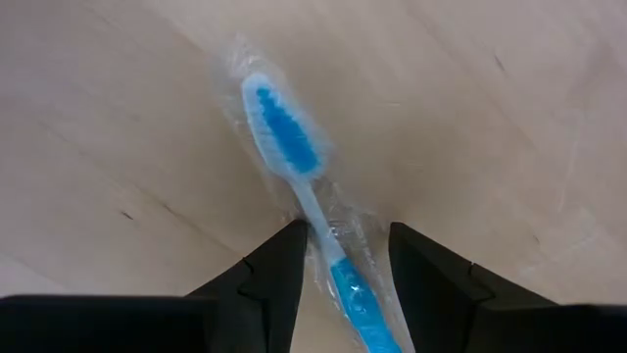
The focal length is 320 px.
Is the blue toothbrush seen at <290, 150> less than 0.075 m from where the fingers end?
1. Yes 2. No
1
